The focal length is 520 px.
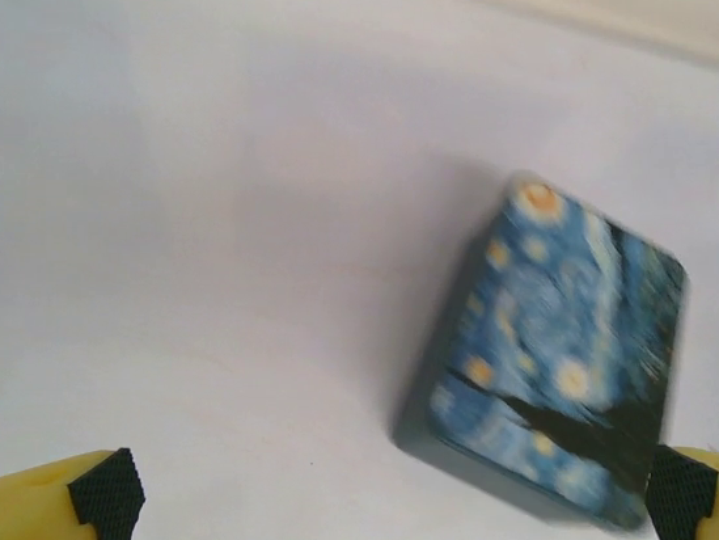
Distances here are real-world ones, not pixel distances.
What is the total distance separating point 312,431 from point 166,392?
84mm

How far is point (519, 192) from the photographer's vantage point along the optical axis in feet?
1.023

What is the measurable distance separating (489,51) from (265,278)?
305 mm

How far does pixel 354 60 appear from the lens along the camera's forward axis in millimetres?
423

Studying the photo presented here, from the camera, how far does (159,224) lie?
32.7 centimetres

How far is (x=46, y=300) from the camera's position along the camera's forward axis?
294 millimetres

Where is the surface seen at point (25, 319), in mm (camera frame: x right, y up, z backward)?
(-183, -27, -288)

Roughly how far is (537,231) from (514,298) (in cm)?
5.0

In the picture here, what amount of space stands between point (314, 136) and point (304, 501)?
247 mm

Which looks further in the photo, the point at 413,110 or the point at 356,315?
the point at 413,110

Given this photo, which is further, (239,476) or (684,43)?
(684,43)

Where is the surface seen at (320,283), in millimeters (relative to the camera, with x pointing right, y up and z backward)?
(-25, -9, -337)

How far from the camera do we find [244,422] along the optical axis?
29.2 cm

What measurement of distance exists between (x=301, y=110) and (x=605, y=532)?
0.357 metres

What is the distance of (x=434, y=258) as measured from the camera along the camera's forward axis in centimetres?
36.5

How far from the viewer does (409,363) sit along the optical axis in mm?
329

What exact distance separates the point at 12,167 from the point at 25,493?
308mm

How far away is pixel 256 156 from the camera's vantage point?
364mm

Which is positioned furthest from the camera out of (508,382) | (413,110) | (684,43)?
(684,43)

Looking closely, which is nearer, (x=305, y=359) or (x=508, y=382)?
(x=508, y=382)

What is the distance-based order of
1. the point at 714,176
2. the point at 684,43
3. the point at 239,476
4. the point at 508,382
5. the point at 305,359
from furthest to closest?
the point at 684,43, the point at 714,176, the point at 305,359, the point at 239,476, the point at 508,382

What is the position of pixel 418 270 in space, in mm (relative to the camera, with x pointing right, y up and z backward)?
(41, -1, -358)

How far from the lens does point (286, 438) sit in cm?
29.4
